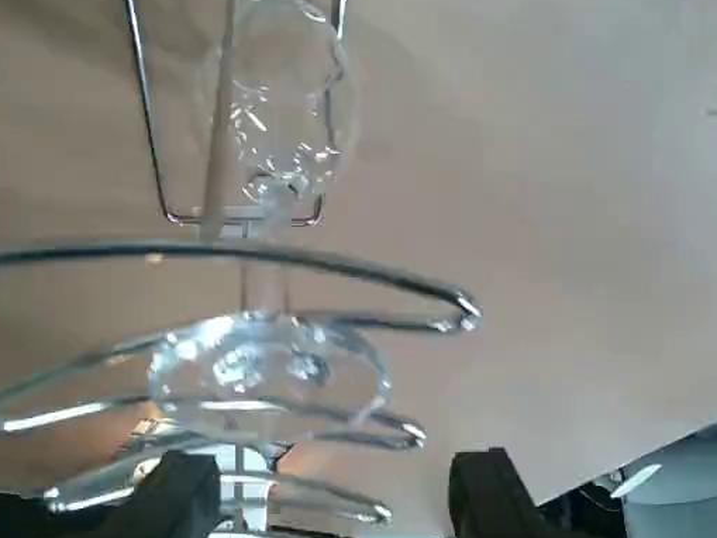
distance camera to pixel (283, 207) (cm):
42.7
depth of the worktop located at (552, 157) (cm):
42.0
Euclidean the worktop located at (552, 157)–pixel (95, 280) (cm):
38.7
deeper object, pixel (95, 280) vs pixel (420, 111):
pixel (95, 280)
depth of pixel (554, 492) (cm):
98.7
